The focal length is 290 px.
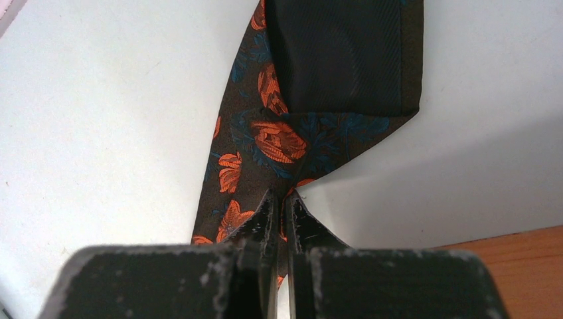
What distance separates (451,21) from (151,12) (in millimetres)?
137

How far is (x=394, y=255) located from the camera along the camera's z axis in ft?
0.11

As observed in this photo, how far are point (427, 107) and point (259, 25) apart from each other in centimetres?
7.7

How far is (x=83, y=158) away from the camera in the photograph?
0.22 m

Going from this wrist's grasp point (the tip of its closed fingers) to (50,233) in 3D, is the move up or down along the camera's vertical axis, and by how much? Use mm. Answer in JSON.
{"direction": "down", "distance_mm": 60}

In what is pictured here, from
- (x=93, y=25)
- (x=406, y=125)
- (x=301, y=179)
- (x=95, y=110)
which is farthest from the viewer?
(x=95, y=110)

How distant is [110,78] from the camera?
0.17 meters

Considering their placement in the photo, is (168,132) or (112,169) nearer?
(168,132)

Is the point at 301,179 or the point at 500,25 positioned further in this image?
the point at 301,179

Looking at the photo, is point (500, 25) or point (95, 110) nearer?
point (500, 25)

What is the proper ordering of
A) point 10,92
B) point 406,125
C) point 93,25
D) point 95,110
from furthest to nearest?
1. point 10,92
2. point 95,110
3. point 93,25
4. point 406,125

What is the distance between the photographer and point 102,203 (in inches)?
9.18

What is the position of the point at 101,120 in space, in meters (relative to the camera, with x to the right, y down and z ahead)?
(-0.124, -0.027, 0.194)

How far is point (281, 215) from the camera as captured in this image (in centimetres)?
10.4

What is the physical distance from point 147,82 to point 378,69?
12.8cm

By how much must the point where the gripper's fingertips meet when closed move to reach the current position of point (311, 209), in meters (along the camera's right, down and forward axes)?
(0.016, 0.009, 0.003)

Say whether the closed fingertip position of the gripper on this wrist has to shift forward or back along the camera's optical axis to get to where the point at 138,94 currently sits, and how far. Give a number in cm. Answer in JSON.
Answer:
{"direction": "forward", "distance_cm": 2.1}

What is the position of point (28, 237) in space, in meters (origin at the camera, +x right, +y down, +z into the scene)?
(-0.294, 0.089, 0.326)

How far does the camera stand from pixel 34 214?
0.968 feet

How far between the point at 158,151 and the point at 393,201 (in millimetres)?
143

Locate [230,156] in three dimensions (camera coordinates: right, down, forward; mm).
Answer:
(-28, -2, 151)

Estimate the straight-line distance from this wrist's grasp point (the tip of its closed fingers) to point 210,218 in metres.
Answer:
0.05

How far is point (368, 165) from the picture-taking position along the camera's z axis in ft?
0.43

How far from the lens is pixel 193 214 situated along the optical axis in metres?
0.19

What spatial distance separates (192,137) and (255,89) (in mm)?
55

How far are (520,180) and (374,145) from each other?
0.183 ft

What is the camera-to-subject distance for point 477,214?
0.12 meters
